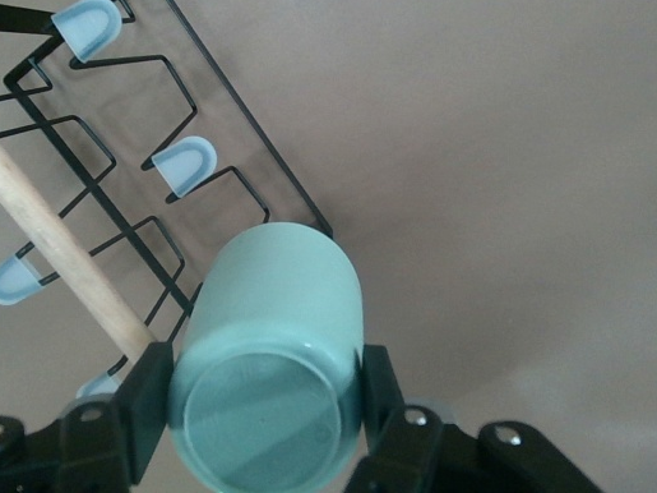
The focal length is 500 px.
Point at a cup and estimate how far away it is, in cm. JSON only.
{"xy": [268, 365], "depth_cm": 12.9}
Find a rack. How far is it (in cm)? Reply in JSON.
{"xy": [223, 136], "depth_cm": 35.6}
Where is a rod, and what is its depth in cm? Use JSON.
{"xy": [13, 187], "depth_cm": 17.0}
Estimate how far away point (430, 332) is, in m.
0.389
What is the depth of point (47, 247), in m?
0.174
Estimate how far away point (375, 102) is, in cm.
34.4
